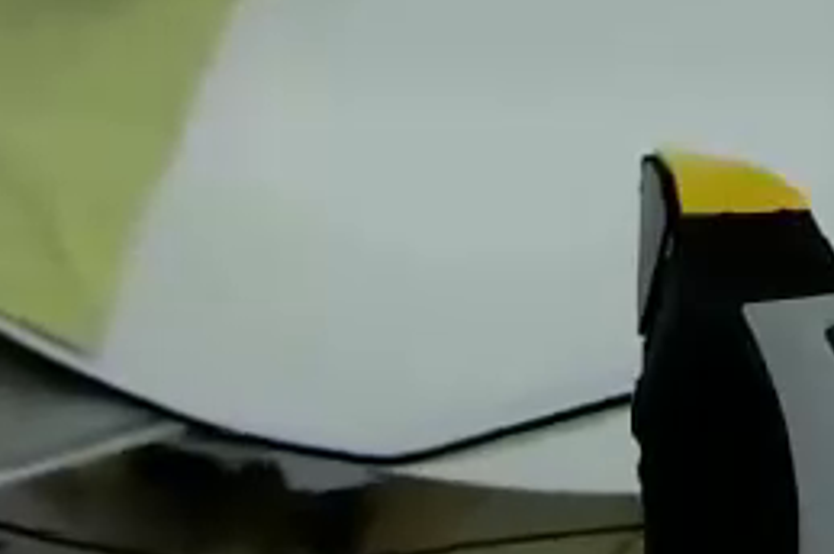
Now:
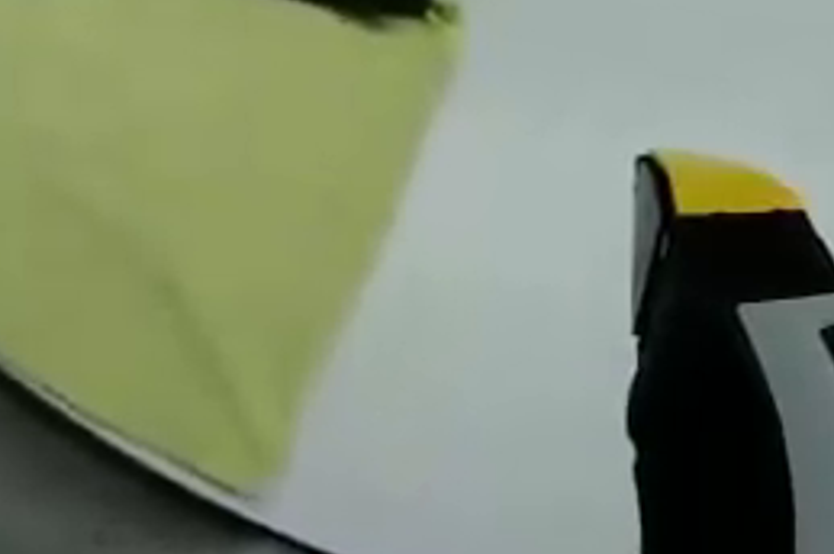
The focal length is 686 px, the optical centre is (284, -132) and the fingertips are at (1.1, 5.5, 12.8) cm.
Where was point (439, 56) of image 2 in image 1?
out of view
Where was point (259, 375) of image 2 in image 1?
[88, 243]
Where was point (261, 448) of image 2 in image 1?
[91, 300]
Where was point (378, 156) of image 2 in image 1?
[182, 52]
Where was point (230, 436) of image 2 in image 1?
[67, 296]
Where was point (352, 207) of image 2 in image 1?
[160, 99]
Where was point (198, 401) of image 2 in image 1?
[42, 269]
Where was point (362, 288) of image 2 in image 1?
[171, 163]
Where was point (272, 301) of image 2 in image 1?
[98, 179]
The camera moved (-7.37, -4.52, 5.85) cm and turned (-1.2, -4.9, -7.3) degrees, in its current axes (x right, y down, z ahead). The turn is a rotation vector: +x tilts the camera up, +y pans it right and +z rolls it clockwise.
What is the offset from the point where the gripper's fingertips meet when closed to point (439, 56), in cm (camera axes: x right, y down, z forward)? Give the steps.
Same point in image 1: out of view, so can't triangulate
Depth by eye ≈ 30.8 cm
Right of the camera ≈ 7.3 cm
Down from the camera ≈ 8.8 cm
Offset = (right, down, depth) - fingertips = (7.3, 8.8, 30.8) - (1.1, 5.5, 12.8) = (6.2, 3.3, 18.0) cm
Would closing now pinch that exact spot? no
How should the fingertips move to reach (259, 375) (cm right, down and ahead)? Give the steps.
Same point in image 1: (88, 243)
Lens distortion: too large to triangulate
Depth by eye ≈ 20.7 cm
Right of the camera ≈ -1.0 cm
Down from the camera ≈ 19.2 cm
Offset = (right, down, depth) - fingertips = (-1.0, 19.2, 20.7) - (1.1, 5.5, 12.8) = (-2.1, 13.7, 7.9) cm
Would closing now pinch that exact spot? no
